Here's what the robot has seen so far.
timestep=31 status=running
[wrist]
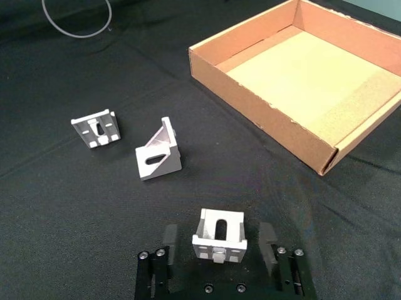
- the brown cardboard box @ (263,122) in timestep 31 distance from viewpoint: 0.25 m
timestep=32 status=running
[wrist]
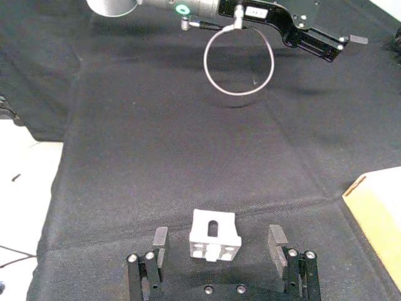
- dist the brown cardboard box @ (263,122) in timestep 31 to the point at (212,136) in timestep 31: 0.05 m
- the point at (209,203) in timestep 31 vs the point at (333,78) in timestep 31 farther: the point at (333,78) in timestep 31
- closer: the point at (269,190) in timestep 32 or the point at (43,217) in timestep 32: the point at (269,190) in timestep 32
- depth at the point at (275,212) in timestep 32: 0.23 m
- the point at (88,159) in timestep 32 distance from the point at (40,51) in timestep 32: 0.73 m
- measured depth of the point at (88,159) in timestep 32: 0.25 m
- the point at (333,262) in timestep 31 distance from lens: 0.19 m
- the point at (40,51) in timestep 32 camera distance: 0.78 m
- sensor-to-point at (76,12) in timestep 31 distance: 0.44 m
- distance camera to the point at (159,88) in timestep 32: 0.33 m
